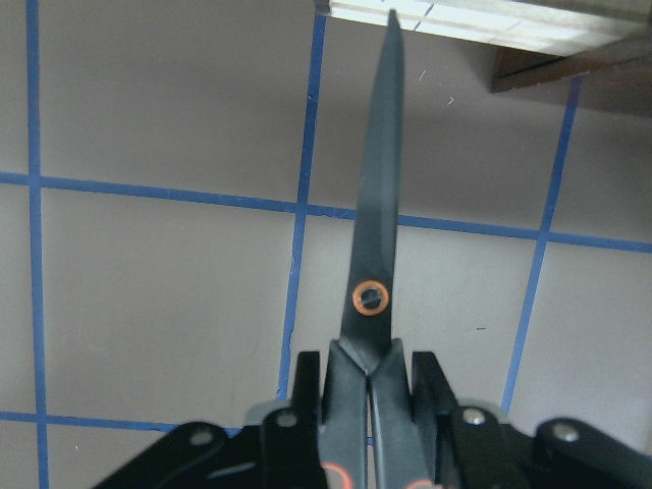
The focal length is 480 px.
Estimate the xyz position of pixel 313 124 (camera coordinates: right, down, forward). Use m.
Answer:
(-0.019, -0.106, 0.423)

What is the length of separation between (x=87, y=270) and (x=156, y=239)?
0.071m

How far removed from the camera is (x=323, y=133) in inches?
16.77

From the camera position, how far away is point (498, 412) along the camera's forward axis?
4.45 inches

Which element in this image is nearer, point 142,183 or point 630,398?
point 142,183

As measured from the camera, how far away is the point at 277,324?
1.528ft

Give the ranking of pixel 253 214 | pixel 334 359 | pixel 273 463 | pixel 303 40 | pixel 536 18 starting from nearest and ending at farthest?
pixel 273 463 → pixel 334 359 → pixel 536 18 → pixel 303 40 → pixel 253 214

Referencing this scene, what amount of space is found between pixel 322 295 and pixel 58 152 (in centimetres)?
26.8

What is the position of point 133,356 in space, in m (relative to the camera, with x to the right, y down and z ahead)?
(-0.195, 0.109, 0.463)

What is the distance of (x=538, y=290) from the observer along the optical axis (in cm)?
47.8

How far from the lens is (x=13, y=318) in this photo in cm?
44.6

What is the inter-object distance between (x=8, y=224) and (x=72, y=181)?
0.072 m

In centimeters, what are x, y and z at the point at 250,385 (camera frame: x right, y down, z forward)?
(-8.5, 14.2, 47.9)

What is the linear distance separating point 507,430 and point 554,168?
39.7 cm

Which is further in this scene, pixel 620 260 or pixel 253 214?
pixel 620 260

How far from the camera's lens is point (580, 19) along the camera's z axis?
24.9 cm

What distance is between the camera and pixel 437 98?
42.6 cm

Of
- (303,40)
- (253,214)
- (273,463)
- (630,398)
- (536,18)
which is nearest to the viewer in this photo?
(273,463)

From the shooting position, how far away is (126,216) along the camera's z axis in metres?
0.431

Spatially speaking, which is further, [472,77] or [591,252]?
[591,252]

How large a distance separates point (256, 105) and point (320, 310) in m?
0.200

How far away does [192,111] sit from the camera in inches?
16.28

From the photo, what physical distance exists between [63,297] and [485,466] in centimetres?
45.3
